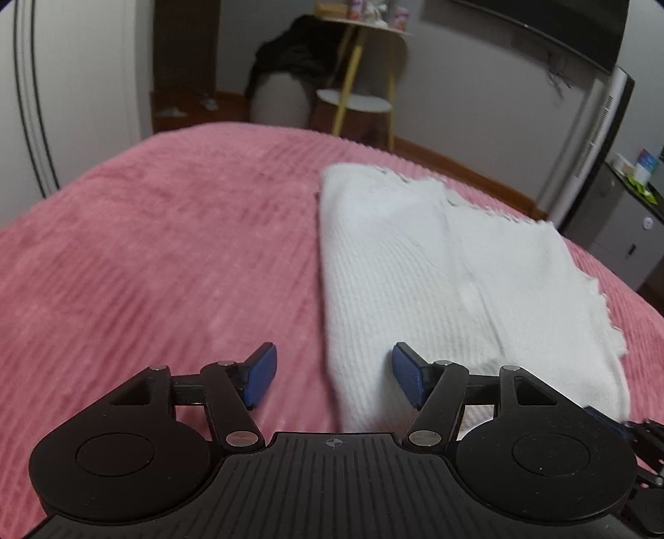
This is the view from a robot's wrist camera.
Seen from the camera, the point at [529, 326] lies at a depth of 22.7cm.
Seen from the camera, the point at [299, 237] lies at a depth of 27.6cm.
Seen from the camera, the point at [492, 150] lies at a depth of 145.0cm.
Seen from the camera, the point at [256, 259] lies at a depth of 25.3cm.
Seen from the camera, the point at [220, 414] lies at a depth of 7.0cm.
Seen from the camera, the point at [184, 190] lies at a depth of 29.8cm.
